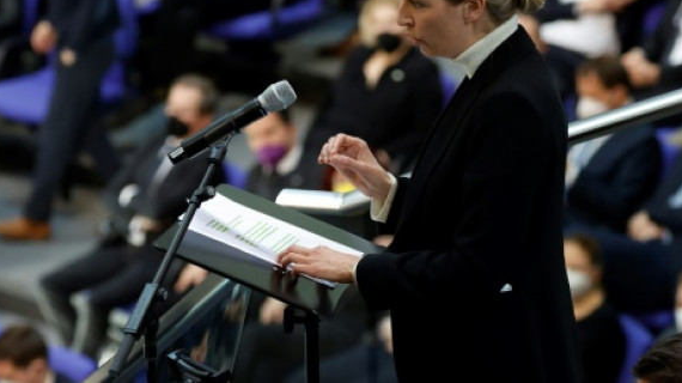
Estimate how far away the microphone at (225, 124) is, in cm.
462.9
